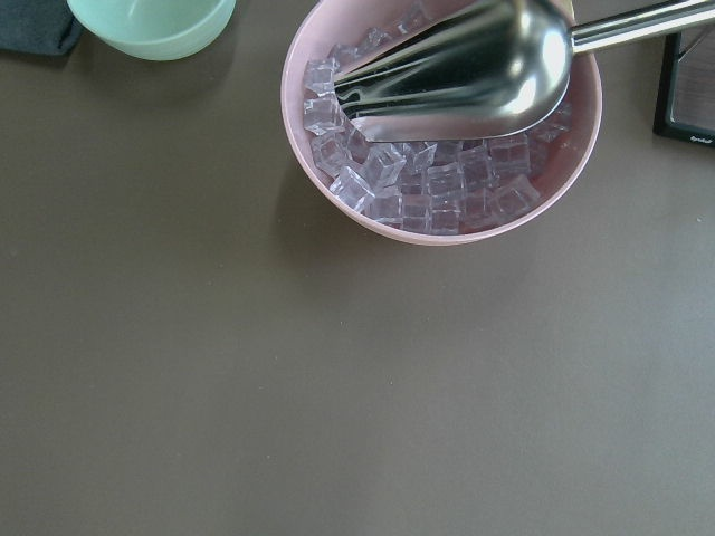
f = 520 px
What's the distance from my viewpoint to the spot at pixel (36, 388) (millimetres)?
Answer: Looks like 380 mm.
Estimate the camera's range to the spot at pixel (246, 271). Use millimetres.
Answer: It's 397 mm away.
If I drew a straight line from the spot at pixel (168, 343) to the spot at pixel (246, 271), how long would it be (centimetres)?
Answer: Looks like 7.8 cm.
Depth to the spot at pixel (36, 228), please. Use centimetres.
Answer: The depth is 40.7 cm.
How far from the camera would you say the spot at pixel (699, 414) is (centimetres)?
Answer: The depth is 36.9 cm.
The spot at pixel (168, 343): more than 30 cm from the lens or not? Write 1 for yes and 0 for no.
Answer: 1
